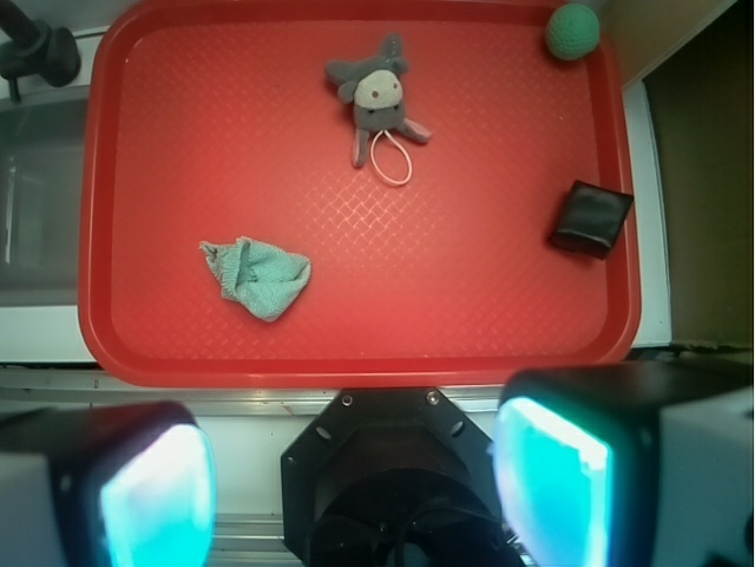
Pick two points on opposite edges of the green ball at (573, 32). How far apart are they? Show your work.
Actual span ≈ 4.0 cm
Opposite edges: (545, 32), (599, 32)
Span in pixels = 599 - 545 = 54 px
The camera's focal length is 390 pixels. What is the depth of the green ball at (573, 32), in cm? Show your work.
Depth = focal length × actual span / span in pixels = 390 × 4.0 / 54 = 28.9 cm
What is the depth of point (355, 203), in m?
0.298
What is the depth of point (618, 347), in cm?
27.3
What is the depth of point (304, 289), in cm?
29.3
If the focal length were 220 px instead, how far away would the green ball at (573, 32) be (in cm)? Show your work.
Depth = focal length × actual span / span in pixels = 220 × 4.0 / 54 = 16.3 cm
